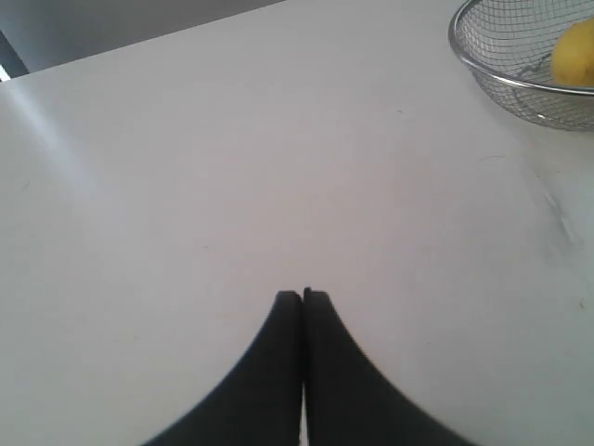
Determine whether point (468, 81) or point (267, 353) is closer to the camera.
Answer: Point (267, 353), by the look of it.
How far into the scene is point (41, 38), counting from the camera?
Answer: It's about 0.786 m away.
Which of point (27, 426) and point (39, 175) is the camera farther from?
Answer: I'd go with point (39, 175).
